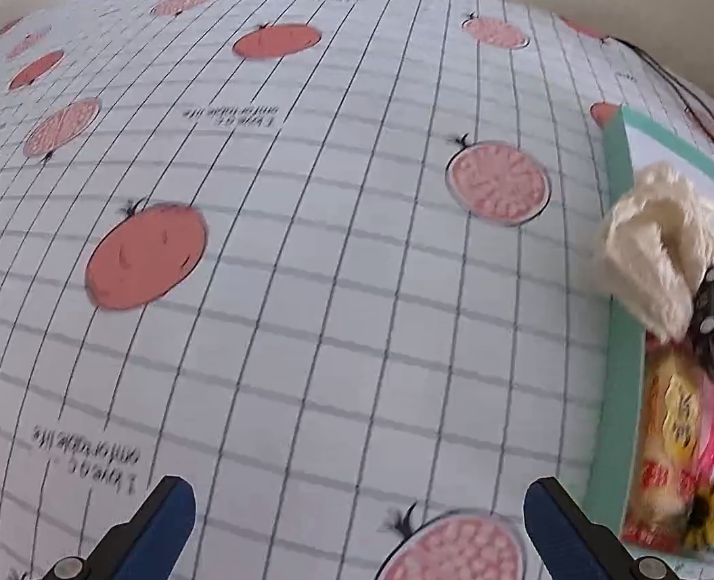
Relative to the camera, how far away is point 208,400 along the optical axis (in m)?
0.167

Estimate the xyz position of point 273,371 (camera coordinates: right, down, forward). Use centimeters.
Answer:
(-3.6, 3.5, 17.4)

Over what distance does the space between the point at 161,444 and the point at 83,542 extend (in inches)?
2.55

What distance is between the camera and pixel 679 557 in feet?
0.400

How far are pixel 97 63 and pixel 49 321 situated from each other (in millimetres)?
279

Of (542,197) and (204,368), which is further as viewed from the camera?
(542,197)

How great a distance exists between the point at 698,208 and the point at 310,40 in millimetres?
296

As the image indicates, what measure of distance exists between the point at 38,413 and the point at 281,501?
5.30 inches

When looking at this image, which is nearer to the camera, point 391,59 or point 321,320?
point 321,320

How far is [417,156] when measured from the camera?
23.6cm

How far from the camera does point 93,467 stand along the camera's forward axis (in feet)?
0.488

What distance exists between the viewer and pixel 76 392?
0.164 m

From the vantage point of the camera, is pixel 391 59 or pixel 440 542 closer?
pixel 440 542

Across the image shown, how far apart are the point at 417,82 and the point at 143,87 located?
208mm

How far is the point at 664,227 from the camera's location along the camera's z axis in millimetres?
166

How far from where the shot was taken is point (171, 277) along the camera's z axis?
193mm

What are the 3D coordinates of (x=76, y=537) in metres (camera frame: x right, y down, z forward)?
(-0.131, 0.106, 0.132)

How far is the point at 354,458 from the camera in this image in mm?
159

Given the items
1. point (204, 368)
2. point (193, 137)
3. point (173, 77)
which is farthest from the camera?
point (173, 77)

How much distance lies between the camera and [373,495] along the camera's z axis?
0.499 feet

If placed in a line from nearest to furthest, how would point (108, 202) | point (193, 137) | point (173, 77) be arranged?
point (108, 202)
point (193, 137)
point (173, 77)

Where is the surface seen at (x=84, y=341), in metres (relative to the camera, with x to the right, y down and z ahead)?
(-0.137, 0.020, 0.176)

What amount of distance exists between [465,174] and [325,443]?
167mm
